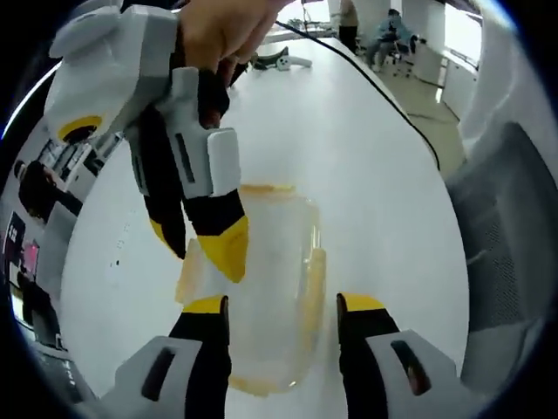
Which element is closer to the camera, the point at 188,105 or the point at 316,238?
the point at 188,105

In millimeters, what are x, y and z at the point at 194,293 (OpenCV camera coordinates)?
(-116, 108, 204)

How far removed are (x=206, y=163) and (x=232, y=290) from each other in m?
0.172

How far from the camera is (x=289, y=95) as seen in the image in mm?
416

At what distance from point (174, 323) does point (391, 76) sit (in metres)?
3.872

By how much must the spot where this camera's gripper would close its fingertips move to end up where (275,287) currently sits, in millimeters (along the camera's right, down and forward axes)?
(-7, 35, 70)

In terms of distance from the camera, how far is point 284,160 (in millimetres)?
290

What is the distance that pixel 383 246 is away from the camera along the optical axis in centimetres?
19.3

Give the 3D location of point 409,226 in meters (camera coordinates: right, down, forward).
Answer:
(0.160, 0.020, 0.196)

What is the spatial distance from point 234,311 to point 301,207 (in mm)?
154

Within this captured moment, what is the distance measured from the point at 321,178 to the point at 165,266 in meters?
0.270

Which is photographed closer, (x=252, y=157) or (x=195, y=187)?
(x=195, y=187)

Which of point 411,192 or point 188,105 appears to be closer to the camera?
point 188,105

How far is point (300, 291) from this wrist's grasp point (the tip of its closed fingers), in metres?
0.076

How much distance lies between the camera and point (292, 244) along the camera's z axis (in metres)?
0.217

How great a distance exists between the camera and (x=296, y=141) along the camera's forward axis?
0.308 meters

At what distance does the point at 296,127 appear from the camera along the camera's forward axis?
33.0cm

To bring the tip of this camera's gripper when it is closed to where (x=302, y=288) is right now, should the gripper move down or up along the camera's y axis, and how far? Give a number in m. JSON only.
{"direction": "down", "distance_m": 0.034}

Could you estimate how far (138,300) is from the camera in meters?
0.208

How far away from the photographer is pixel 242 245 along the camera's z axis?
10.9cm

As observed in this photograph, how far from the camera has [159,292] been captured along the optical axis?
21.1 centimetres

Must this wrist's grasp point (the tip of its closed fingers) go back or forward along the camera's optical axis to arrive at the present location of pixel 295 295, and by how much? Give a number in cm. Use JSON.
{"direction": "forward", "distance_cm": 6.2}

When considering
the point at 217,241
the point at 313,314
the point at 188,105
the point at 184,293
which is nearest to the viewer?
the point at 188,105

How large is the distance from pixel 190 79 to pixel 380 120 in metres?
0.370

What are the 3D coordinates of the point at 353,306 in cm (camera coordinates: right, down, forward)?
(3.8, 5.3, 8.7)

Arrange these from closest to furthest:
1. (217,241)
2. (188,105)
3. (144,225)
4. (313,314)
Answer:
(188,105) < (217,241) < (313,314) < (144,225)

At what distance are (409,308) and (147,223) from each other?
430 millimetres
